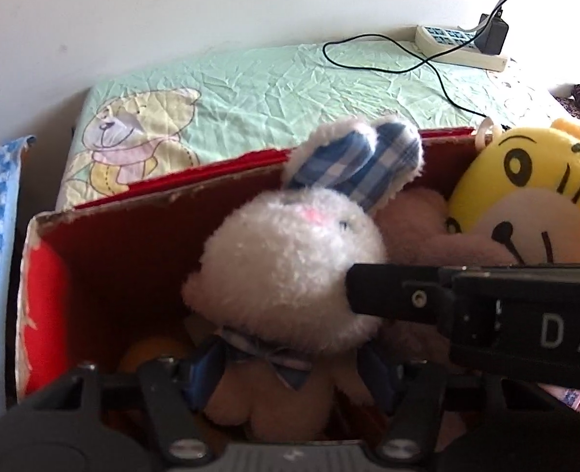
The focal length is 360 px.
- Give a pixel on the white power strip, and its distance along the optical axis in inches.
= (486,60), 20.1 in
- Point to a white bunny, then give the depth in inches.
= (290,267), 4.8 in
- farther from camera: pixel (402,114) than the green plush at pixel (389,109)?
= Not in the image.
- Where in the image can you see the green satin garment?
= No green satin garment in this image.
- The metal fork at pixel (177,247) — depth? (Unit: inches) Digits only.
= Metal fork not found.
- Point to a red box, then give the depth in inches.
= (130,243), 6.5 in
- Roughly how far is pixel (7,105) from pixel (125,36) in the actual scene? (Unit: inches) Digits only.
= 9.1
